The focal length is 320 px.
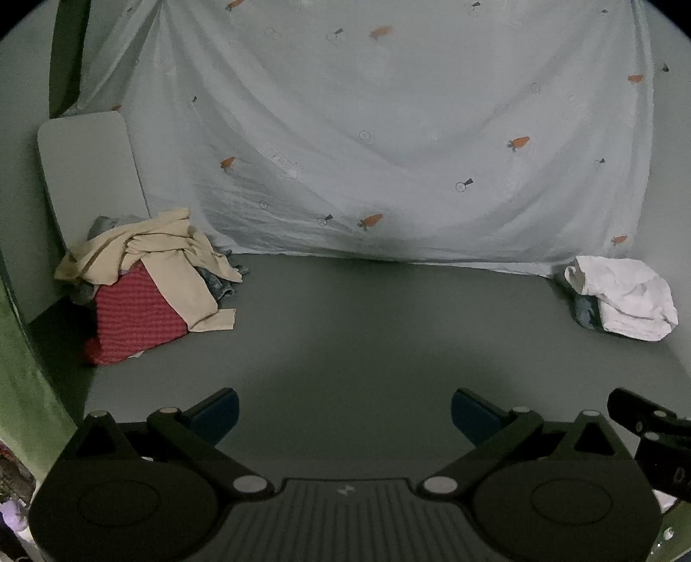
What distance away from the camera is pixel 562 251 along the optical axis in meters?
0.873

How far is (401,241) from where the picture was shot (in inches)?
36.61

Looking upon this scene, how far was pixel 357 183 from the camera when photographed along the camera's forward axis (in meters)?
0.850

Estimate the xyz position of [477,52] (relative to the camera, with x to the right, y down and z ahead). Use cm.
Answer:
(33.0, -64.6, 60.7)

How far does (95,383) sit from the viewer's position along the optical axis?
52.9 centimetres

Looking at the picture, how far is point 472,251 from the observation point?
92.9 cm

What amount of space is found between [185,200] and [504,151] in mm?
986

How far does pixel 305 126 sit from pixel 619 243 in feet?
3.516

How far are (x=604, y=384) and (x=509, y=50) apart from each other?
86.8cm

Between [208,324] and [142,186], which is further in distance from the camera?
[142,186]

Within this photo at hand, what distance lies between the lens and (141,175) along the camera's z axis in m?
0.881

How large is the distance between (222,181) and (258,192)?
129 millimetres

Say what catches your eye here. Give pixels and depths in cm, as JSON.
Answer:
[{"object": "cream garment", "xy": [173, 247], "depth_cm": 67.9}, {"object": "grey bench", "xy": [367, 337], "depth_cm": 70.1}, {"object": "patterned sheet", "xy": [389, 130], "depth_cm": 76.4}, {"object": "red knit", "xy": [130, 316], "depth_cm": 61.6}, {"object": "white garment", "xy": [626, 294], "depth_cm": 64.8}]

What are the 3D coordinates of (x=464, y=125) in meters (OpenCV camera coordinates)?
(0.298, -0.459, 0.726)

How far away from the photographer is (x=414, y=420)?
1.688ft

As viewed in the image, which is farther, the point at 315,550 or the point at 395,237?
the point at 395,237

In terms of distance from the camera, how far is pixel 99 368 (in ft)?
1.869

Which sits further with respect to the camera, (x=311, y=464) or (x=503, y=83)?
(x=503, y=83)
